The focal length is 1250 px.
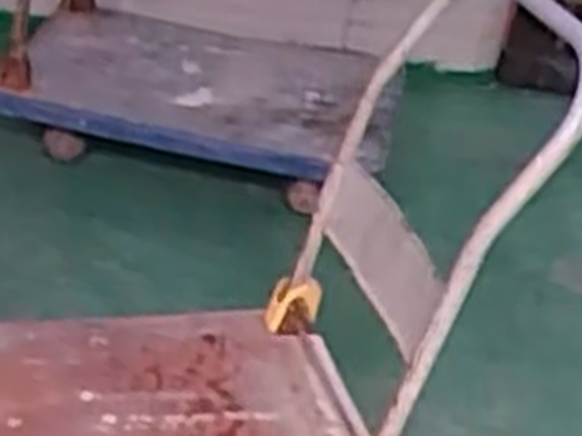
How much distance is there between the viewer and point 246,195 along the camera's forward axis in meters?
2.544

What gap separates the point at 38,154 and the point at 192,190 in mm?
348

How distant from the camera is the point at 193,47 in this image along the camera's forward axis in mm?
2836

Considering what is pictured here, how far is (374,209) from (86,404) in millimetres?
490

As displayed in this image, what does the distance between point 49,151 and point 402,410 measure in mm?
1259

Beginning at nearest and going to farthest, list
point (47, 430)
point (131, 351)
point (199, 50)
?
point (47, 430) < point (131, 351) < point (199, 50)

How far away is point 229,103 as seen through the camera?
2.642 m

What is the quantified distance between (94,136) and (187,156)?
0.208 m

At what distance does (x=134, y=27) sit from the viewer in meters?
2.849

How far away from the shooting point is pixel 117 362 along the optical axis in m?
1.857

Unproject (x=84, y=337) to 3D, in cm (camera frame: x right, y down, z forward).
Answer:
(-31.6, 18.2, 189.9)

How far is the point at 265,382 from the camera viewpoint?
6.094 feet

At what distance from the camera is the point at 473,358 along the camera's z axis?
2171 millimetres

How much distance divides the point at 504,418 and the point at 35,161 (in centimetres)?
109.5

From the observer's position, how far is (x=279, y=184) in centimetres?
251.4

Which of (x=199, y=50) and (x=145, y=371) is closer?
(x=145, y=371)

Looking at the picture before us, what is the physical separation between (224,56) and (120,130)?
396mm

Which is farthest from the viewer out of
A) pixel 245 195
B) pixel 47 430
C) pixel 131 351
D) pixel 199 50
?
pixel 199 50

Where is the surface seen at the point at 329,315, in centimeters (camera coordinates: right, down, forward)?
(6.4, 16.4, 212.6)

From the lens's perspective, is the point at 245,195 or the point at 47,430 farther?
the point at 245,195

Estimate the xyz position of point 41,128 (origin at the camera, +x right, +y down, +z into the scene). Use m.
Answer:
(-0.525, -0.190, 2.620)

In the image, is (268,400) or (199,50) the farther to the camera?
(199,50)

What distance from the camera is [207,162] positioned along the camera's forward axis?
2.507m
